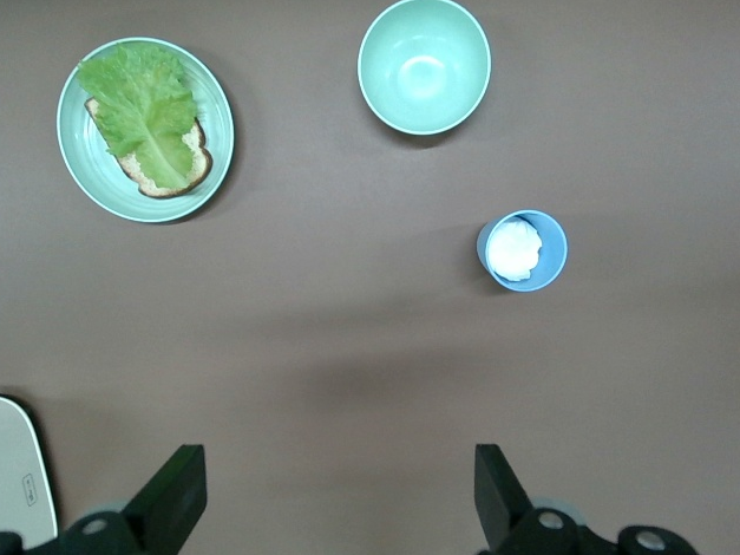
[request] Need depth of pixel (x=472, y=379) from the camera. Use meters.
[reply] approx. 0.563 m
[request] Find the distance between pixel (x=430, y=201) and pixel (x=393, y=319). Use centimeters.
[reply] approx. 14.7 cm
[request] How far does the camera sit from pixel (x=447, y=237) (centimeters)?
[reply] approx. 54.0 cm
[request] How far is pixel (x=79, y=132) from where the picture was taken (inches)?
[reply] approx. 20.5 in
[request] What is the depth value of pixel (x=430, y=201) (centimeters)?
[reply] approx. 53.4 cm
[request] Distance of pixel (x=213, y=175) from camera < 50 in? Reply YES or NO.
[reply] YES
